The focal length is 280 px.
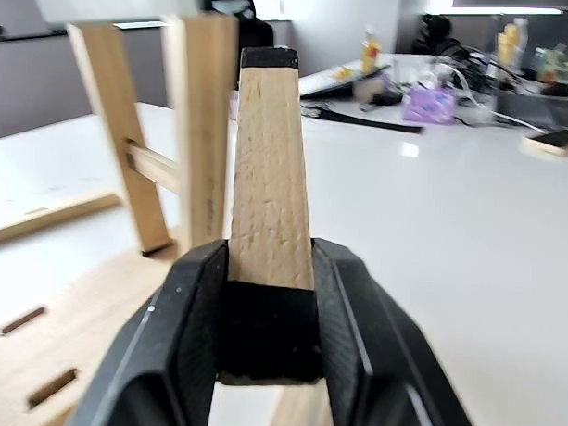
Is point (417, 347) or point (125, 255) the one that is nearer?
point (417, 347)

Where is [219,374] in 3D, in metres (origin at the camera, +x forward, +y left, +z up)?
(0.075, 0.018, -0.045)

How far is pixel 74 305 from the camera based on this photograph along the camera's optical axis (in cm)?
24.3

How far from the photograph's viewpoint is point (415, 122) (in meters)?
0.65

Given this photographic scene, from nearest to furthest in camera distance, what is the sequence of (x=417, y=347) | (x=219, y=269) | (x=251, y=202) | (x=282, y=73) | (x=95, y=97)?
(x=417, y=347)
(x=219, y=269)
(x=251, y=202)
(x=282, y=73)
(x=95, y=97)

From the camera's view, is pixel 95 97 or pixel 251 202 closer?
pixel 251 202

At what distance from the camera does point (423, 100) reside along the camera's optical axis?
25.32 inches

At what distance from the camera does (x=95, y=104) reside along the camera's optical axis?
0.25 meters

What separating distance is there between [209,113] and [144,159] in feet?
0.34

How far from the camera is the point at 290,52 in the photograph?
0.525 ft

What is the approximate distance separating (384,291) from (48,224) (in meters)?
0.47

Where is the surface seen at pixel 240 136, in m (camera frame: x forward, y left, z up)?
(0.126, 0.019, 0.034)

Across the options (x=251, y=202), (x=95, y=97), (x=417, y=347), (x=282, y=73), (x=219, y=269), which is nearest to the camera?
(x=417, y=347)

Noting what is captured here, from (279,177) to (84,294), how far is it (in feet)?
0.81

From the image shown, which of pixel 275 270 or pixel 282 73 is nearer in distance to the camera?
pixel 275 270

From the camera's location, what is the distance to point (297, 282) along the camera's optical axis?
0.291 feet

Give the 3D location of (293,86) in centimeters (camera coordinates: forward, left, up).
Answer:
(14.2, -0.4, 6.2)

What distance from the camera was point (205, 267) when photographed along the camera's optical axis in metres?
0.07

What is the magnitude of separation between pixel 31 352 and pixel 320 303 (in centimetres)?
25.6

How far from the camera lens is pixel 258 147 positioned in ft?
0.40

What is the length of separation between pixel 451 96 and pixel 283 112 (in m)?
0.63

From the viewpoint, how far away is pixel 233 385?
0.08 metres
